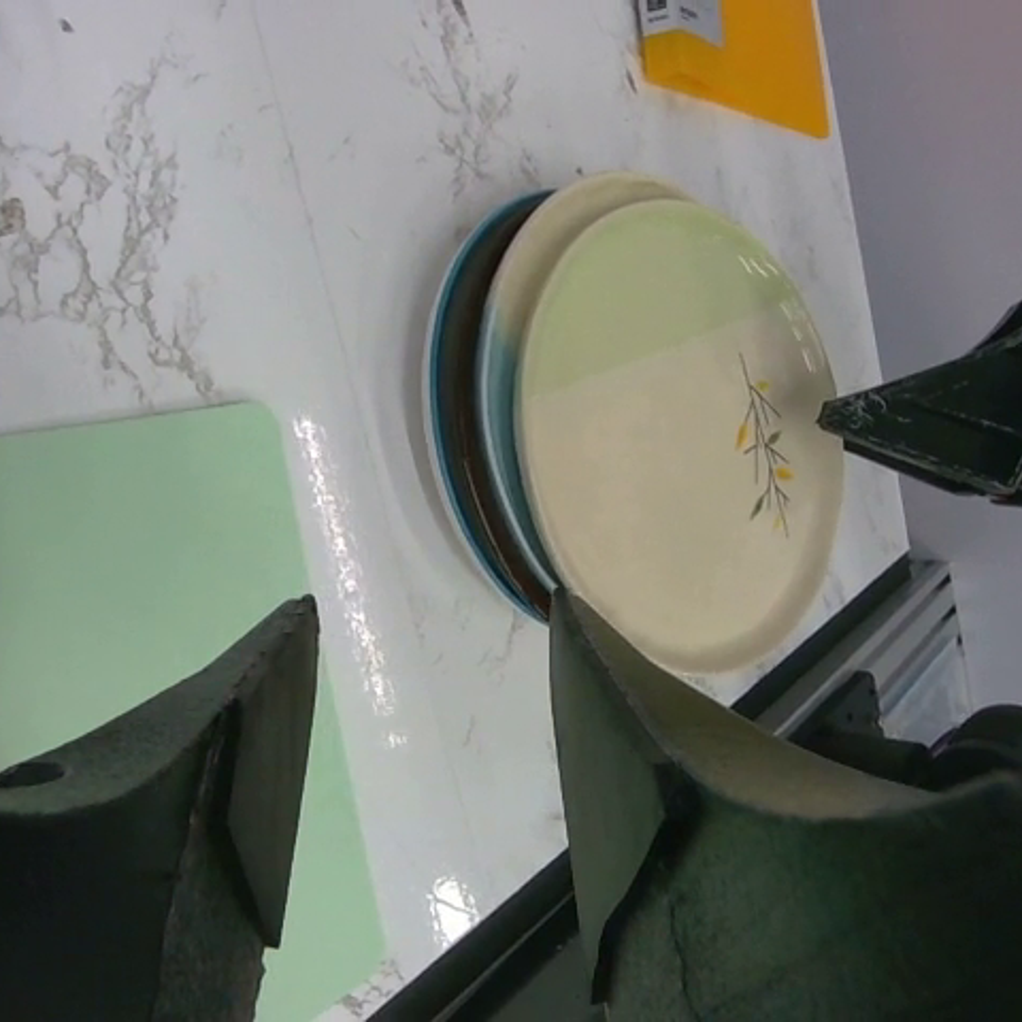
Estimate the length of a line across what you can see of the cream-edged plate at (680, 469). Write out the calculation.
Real span ≈ 20.5 cm
Opposite edges: (652, 201), (706, 670)
Span in pixels = √((706 − 652)² + (670 − 201)²) = 472 px
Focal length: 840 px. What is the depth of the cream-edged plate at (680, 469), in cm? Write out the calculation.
Distance from the camera = focal length × real span / span in pixels = 840 × 20.5 / 472 = 36.5 cm
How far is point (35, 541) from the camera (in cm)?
24.1
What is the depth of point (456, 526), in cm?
32.7
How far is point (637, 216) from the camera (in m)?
0.355
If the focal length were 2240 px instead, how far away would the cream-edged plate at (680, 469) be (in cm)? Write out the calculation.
Distance from the camera = focal length × real span / span in pixels = 2240 × 20.5 / 472 = 97.3 cm
